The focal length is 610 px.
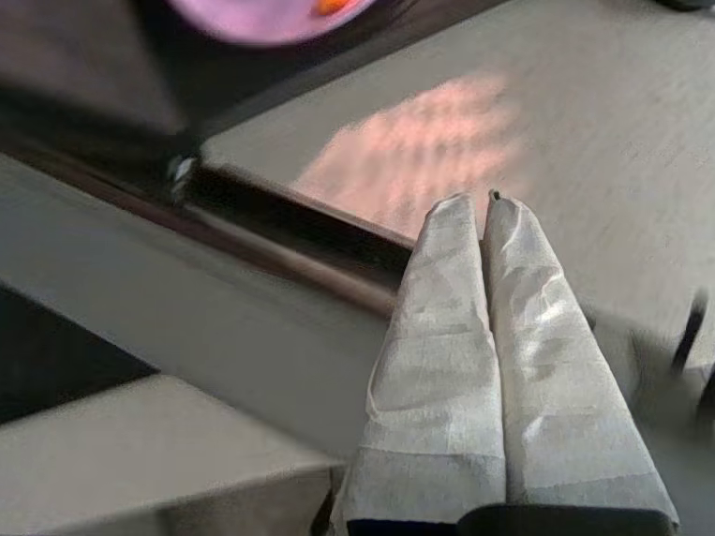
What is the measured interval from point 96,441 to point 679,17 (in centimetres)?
53.6

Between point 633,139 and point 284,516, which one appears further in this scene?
point 284,516

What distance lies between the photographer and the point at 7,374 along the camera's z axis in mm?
567

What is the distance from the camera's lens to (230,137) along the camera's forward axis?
47.0 cm

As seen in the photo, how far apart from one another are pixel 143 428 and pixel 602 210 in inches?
15.29

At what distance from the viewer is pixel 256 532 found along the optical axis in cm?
46.6

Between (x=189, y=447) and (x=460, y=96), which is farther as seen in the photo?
(x=189, y=447)

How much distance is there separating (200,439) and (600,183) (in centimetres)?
34.9

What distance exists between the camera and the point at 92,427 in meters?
0.529

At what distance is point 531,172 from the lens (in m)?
0.378

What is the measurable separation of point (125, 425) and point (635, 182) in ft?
1.413

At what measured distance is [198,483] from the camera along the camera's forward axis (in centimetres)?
48.7

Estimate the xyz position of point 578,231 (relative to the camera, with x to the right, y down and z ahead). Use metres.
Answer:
(0.138, -0.022, 0.367)

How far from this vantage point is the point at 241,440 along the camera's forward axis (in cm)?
46.9

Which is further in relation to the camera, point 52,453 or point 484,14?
point 52,453

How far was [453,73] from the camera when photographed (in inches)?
15.64

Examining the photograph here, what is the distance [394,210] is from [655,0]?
210 millimetres

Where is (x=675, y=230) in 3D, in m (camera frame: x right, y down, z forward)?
(0.190, -0.022, 0.345)

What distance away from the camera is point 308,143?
0.443m

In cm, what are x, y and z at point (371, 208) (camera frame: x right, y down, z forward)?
(1.0, -4.2, 42.6)

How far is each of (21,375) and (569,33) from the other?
52.5cm
